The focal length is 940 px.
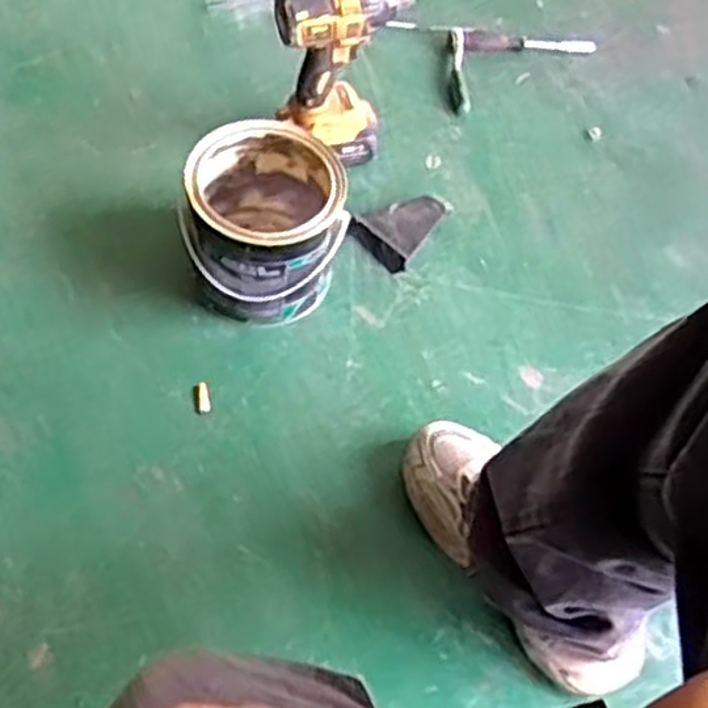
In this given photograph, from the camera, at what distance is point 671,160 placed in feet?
4.00

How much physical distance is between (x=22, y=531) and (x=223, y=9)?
742 millimetres

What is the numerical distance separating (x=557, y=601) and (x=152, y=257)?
0.57 metres

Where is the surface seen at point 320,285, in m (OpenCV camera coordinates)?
(-0.037, -0.077, 1.042)

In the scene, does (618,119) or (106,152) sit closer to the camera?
(106,152)

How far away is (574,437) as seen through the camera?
2.168 feet

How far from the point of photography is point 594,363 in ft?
3.39

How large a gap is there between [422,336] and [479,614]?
0.996 ft

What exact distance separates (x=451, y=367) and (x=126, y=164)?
1.504 feet

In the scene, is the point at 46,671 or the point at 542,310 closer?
the point at 46,671

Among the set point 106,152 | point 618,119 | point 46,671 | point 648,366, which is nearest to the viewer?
point 648,366

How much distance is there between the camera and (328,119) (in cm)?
107.3

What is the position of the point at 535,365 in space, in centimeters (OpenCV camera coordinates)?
(19.8, 1.1, 103.5)

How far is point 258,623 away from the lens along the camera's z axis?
862mm

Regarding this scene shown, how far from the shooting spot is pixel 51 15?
1.21 m

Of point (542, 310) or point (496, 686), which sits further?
point (542, 310)

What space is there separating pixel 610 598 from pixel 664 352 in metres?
0.23

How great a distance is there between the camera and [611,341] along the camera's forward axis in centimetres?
105.5

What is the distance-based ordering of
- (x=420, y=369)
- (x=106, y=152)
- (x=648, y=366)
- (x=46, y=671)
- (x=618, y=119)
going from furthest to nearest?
1. (x=618, y=119)
2. (x=106, y=152)
3. (x=420, y=369)
4. (x=46, y=671)
5. (x=648, y=366)

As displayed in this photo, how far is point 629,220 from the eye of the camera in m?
1.16

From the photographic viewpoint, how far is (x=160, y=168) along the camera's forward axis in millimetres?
1113

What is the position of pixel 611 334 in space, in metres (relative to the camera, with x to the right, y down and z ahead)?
(0.287, -0.022, 1.058)

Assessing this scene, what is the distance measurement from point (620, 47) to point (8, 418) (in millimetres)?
954
